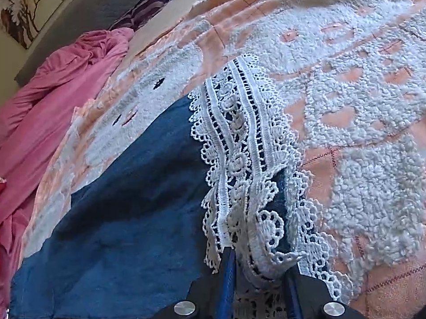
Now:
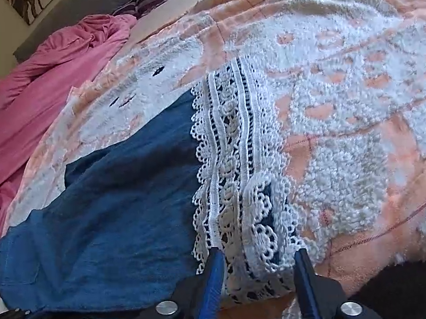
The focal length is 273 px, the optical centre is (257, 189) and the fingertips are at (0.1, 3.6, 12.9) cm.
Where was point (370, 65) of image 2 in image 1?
[387, 58]
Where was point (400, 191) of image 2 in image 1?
out of view
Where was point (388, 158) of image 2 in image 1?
[425, 170]
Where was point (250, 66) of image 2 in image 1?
[248, 63]
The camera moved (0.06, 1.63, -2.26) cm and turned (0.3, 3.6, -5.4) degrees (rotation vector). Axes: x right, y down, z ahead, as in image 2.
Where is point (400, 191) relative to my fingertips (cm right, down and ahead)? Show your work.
In image 1: out of view, so can't triangulate
Depth ≈ 12.9 cm
Right of the camera ≈ 7.5 cm
Down from the camera ≈ 0.1 cm
Offset = (right, down, depth) - fingertips = (7.5, 0.1, 12.9) - (0.1, 3.6, 12.9) = (7.4, -3.5, 0.0) cm
Between the fingers? no
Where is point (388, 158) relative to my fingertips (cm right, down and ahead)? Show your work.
In image 1: (425, 170)
Lens distortion: significant, but it mostly cancels in the depth
Corrected for the turn = (425, 170) rotated by (-0.3, -3.6, 5.4) degrees = (403, 187)
Parallax in y = 187 - 158 = 29 px
Pixels from centre = 187 - 189 = -2 px
Depth = (focal length * move down - pixels from centre * move ahead) / parallax = (273 * 1.63 - (-2) * (-2.26)) / 29 = (444.99 - 4.52) / 29 = 440.47 / 29 = 15.2 cm
Right of the camera ≈ 8.0 cm
Down from the camera ≈ -1.9 cm
Offset = (right, down, depth) - fingertips = (8.0, -1.9, 15.2) - (0.1, 3.6, 12.9) = (7.9, -5.5, 2.3) cm
Between the fingers? no
